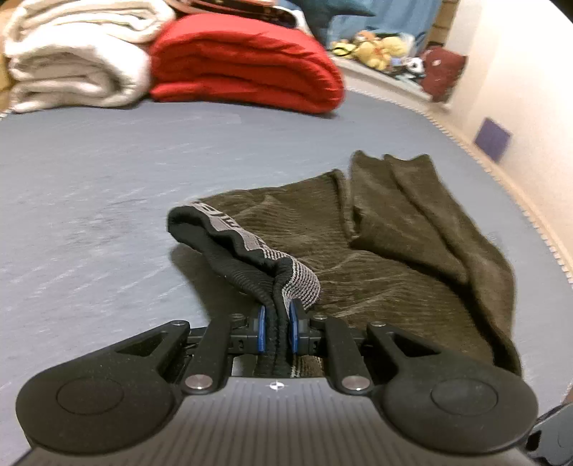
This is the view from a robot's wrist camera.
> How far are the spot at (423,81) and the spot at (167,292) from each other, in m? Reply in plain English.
approx 1.725 m
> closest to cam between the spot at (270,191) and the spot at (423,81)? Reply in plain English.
That would be the spot at (270,191).
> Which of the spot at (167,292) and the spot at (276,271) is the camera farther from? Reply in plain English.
It's the spot at (167,292).
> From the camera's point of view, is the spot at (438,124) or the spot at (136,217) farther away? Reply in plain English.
The spot at (438,124) is the farther one.
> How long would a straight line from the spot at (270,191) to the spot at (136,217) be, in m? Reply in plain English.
Estimated: 0.191 m.
